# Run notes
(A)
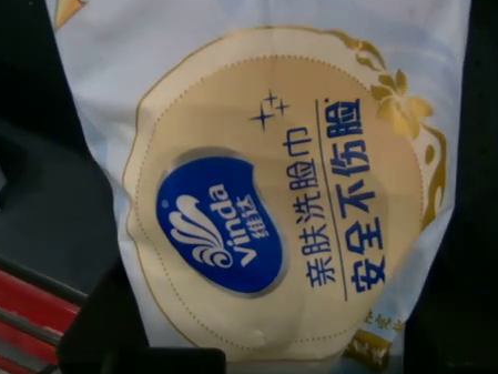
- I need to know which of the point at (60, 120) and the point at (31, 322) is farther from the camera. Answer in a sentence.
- Of the point at (60, 120) and the point at (31, 322), the one with the larger depth is the point at (60, 120).
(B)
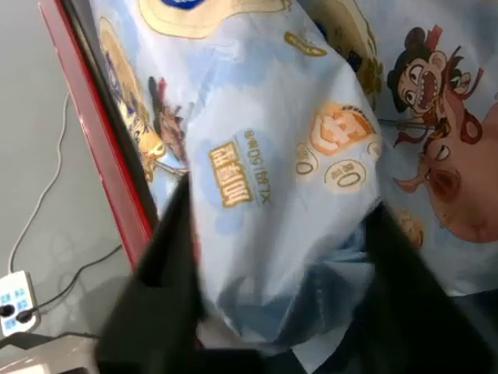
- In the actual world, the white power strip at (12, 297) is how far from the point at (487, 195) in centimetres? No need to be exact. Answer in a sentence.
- The point at (487, 195) lies at a distance from the white power strip at (12, 297) of about 120 cm.
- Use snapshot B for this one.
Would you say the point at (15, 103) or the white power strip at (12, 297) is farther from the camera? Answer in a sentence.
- Comparing the point at (15, 103) with the white power strip at (12, 297), the object at greater depth is the point at (15, 103).
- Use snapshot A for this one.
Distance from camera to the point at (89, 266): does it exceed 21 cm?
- yes
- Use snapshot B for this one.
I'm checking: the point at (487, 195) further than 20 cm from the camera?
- no
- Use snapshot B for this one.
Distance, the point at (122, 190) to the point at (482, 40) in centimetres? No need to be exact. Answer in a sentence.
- A straight line from the point at (122, 190) to the point at (482, 40) would be 20 cm long.
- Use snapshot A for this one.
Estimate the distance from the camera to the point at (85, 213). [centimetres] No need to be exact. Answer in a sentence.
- The camera is separated from the point at (85, 213) by 35 cm.
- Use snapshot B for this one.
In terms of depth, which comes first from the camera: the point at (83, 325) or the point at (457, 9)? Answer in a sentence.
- Of the two, the point at (83, 325) and the point at (457, 9), the one nearest the camera is the point at (457, 9).
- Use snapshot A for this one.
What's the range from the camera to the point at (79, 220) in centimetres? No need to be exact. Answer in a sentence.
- The depth of the point at (79, 220) is 35 cm.
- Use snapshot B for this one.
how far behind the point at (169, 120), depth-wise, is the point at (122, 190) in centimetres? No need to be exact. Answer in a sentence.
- Depth-wise, the point at (122, 190) exceeds the point at (169, 120) by 12 cm.
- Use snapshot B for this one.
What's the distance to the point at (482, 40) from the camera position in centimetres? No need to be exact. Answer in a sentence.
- The z-distance from the camera to the point at (482, 40) is 13 cm.
